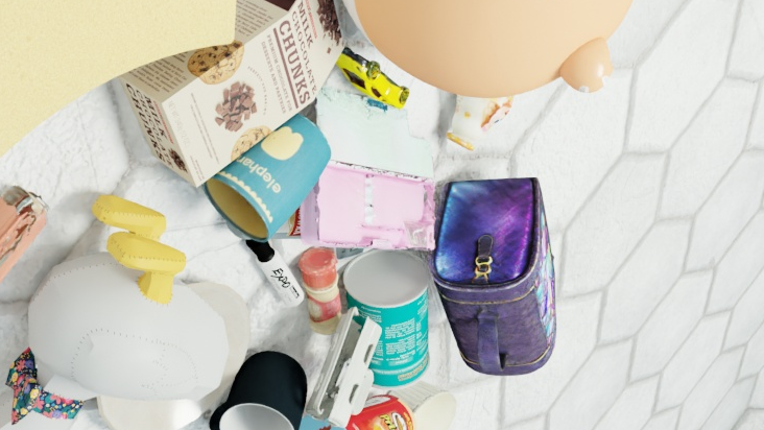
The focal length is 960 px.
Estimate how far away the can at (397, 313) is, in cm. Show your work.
Opposite edges: (377, 249), (405, 385)
Actual span ≈ 16.7 cm
Span in pixels = sqrt((405 - 377)^2 + (385 - 249)^2) = 139 px
Distance from the camera = focal length * actual span / span in pixels = 960 * 16.7 / 139 = 115.3 cm
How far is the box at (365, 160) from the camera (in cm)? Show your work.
Opposite edges: (365, 96), (365, 249)
Actual span ≈ 16.1 cm
Span in pixels = 249 - 96 = 153 px
Distance from the camera = focal length * actual span / span in pixels = 960 * 16.1 / 153 = 101.0 cm
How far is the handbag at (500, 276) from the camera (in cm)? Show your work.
Opposite edges: (489, 179), (498, 375)
Actual span ≈ 23.7 cm
Span in pixels = sqrt((498 - 489)^2 + (375 - 179)^2) = 196 px
Distance from the camera = focal length * actual span / span in pixels = 960 * 23.7 / 196 = 116.1 cm
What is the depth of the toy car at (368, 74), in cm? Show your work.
Opposite edges: (339, 55), (405, 104)
Actual span ≈ 8.3 cm
Span in pixels = sqrt((405 - 339)^2 + (104 - 55)^2) = 82 px
Distance from the camera = focal length * actual span / span in pixels = 960 * 8.3 / 82 = 97.2 cm
